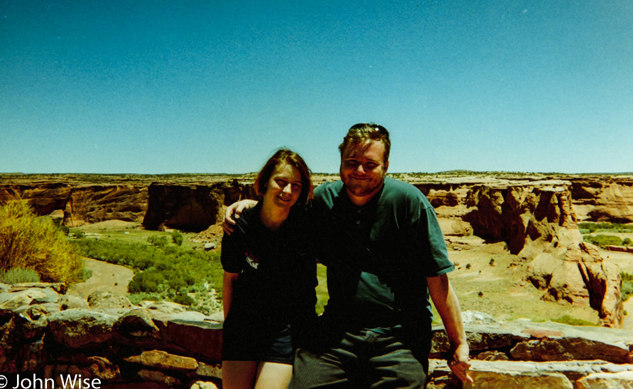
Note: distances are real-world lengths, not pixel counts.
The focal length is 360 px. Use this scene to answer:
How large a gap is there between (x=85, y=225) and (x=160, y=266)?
81.4 feet

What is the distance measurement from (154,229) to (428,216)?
4308 centimetres

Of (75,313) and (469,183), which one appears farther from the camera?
(469,183)

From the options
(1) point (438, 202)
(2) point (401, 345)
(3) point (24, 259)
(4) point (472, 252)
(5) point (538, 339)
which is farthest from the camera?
(1) point (438, 202)

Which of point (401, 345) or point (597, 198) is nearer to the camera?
point (401, 345)

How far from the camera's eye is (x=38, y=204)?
3833 cm

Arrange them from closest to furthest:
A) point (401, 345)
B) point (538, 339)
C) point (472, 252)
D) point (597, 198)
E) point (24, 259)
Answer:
point (401, 345) < point (538, 339) < point (24, 259) < point (472, 252) < point (597, 198)

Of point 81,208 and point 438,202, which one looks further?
point 81,208

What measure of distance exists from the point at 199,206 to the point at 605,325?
116 ft

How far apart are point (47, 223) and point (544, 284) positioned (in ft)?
62.0

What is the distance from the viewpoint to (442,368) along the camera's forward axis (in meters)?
2.54

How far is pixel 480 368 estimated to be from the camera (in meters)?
2.39

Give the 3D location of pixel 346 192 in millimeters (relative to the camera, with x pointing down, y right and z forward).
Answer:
(-14, 205, 2458)

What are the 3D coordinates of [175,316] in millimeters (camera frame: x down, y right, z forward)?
(1142, -1316, 3409)

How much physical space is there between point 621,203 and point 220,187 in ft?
177

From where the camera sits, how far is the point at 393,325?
220 cm

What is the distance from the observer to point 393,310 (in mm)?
2205

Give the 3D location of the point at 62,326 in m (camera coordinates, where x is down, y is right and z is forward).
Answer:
(1.22, -2.34, 3.36)

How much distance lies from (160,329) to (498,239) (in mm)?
26523

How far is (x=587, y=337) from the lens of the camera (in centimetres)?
255

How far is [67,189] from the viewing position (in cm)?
3983

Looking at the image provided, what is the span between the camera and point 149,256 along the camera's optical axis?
22151mm

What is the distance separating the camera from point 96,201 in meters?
39.9
